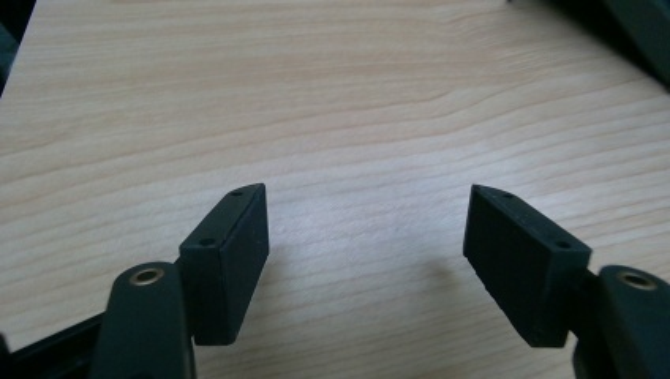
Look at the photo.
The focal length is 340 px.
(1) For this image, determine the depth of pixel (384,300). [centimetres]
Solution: about 11.2 centimetres
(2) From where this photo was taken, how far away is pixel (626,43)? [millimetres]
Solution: about 176 millimetres
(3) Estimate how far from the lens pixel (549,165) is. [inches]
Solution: about 5.5 inches
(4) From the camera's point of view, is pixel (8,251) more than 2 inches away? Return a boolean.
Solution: true
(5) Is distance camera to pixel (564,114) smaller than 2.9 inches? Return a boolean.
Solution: false
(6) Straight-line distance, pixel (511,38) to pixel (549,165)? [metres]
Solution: about 0.077 metres
